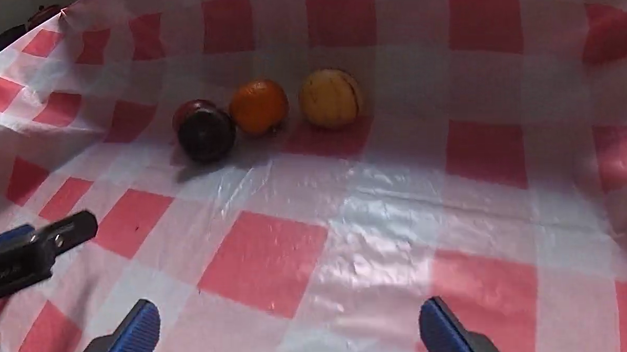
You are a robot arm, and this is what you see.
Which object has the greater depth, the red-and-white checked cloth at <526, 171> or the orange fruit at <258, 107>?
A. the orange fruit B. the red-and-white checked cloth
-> A
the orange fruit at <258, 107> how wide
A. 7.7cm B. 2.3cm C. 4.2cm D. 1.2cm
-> C
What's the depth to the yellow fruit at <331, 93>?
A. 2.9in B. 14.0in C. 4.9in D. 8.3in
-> D
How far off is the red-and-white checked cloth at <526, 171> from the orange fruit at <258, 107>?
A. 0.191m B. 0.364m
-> A
